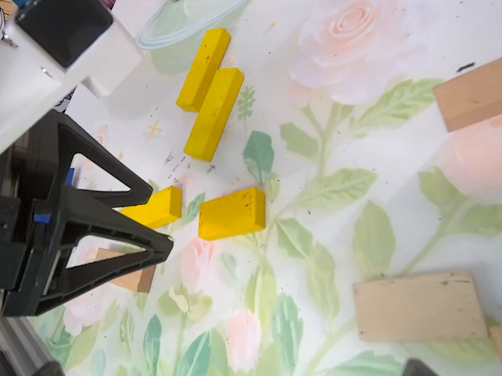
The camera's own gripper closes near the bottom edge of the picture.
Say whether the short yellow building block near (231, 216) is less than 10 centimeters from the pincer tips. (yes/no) No
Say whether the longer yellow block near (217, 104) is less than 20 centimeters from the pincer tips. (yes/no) No
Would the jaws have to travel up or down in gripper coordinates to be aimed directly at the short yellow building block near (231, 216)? Down
